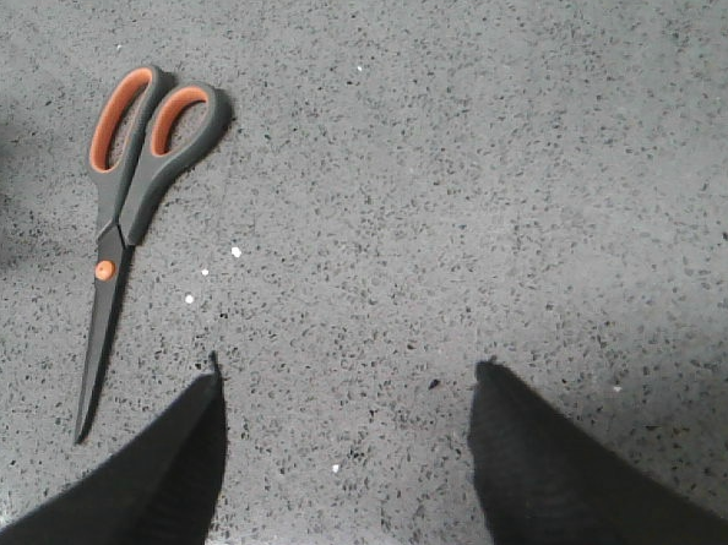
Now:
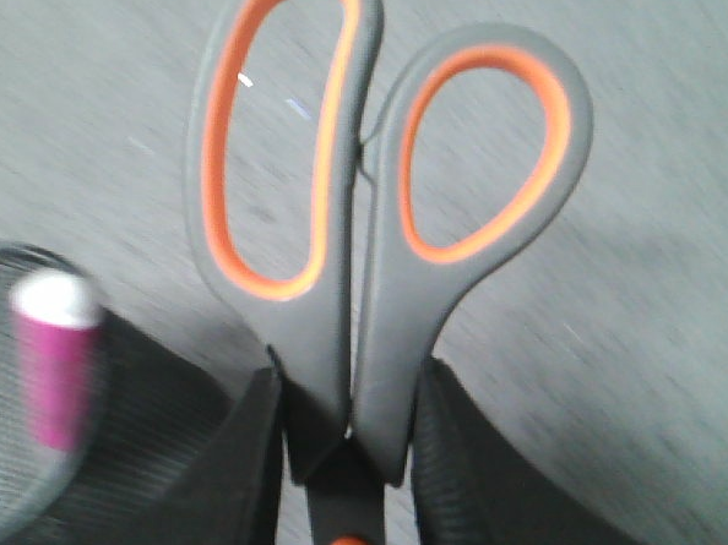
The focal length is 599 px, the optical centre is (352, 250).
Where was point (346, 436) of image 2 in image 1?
moved
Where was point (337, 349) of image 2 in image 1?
moved
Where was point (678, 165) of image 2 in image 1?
out of view
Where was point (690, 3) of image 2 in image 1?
out of view
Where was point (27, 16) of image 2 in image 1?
out of view
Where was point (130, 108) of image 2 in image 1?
out of view
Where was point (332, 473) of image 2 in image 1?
moved
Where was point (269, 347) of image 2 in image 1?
moved
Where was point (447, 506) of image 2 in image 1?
on the gripper
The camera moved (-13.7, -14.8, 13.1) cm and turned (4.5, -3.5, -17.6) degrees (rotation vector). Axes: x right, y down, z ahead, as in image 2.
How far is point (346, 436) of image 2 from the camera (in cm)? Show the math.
Same point in image 1: it moved, so can't triangulate
Depth ~ 11.0 cm
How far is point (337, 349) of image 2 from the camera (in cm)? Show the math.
Same point in image 1: it moved, so can't triangulate
Depth ~ 10.9 cm
